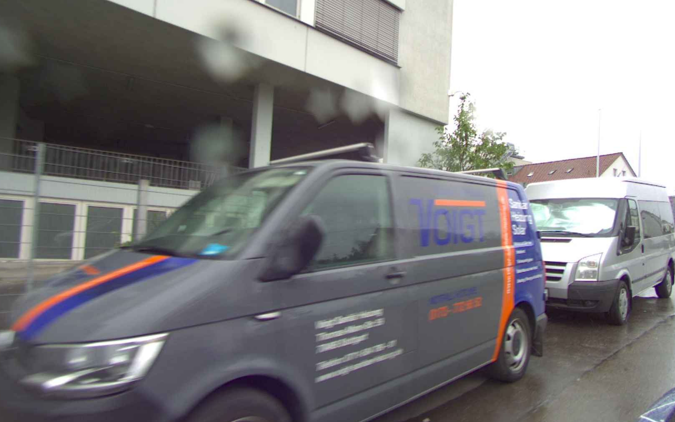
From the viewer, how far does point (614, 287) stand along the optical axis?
5895 mm

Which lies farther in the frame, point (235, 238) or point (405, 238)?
point (405, 238)

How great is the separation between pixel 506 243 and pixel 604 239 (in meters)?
3.21

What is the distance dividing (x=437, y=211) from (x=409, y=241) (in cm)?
45

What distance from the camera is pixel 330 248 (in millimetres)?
3357

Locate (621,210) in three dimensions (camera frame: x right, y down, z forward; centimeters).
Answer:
(437, -1, 656)

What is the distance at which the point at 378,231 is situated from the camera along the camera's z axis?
9.53 feet

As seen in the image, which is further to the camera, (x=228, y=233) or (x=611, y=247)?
(x=611, y=247)

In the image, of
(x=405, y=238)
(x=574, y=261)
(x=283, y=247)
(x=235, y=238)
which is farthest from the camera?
(x=574, y=261)

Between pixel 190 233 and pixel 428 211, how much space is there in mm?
1899

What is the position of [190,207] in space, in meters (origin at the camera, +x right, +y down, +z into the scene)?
(-1.25, -0.03, 3.44)

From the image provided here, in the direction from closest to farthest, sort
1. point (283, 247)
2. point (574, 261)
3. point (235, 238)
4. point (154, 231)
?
point (235, 238) < point (154, 231) < point (283, 247) < point (574, 261)

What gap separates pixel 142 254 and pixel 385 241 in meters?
1.56

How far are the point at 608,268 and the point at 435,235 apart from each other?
414 cm

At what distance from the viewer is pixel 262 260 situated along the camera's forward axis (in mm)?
3811

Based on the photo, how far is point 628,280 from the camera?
6.30 metres

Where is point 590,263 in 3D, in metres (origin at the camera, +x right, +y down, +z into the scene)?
(3.55, 0.71, 5.98)

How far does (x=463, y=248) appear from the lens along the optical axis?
11.0 ft

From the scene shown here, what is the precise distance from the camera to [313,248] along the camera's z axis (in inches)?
136

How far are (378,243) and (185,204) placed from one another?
1677 millimetres

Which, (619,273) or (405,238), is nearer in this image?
(405,238)

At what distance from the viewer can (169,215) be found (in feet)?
11.0

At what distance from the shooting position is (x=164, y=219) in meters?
3.31
